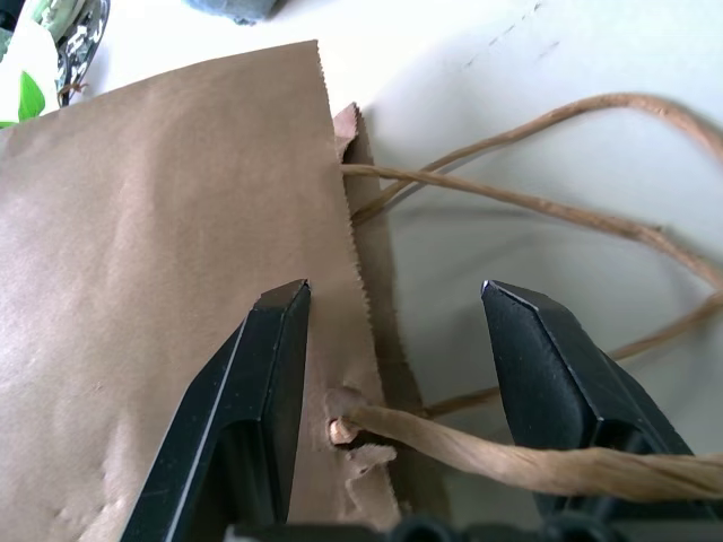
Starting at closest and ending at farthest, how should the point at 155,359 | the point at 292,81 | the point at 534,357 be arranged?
1. the point at 534,357
2. the point at 155,359
3. the point at 292,81

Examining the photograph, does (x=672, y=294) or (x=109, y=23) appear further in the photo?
(x=109, y=23)

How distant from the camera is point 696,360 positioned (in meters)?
0.093

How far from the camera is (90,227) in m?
0.134

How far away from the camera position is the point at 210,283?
0.117m

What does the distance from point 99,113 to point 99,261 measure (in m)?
0.062

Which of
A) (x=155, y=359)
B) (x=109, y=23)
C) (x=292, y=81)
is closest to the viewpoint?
(x=155, y=359)

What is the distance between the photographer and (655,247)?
10.4 cm

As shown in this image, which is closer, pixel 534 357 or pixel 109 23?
pixel 534 357

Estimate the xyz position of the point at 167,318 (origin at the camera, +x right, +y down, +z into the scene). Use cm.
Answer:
(-4.9, 1.1, 11.4)

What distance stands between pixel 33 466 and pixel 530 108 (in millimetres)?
164

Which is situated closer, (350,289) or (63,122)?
(350,289)

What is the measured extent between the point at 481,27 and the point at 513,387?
0.131 meters

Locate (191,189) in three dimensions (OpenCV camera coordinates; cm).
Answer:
(-4.8, -2.5, 12.8)

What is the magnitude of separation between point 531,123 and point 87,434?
145 millimetres

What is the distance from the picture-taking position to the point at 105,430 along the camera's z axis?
0.104 metres

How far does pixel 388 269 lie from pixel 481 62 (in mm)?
80

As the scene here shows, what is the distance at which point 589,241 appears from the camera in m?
0.113

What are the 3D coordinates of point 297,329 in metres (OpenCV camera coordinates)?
(-0.012, 0.011, 0.087)

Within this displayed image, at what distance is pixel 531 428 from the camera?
8.0 centimetres

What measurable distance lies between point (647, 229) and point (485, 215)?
0.042 meters

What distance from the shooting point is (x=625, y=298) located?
0.104 metres

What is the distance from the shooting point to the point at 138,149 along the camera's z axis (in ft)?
0.461
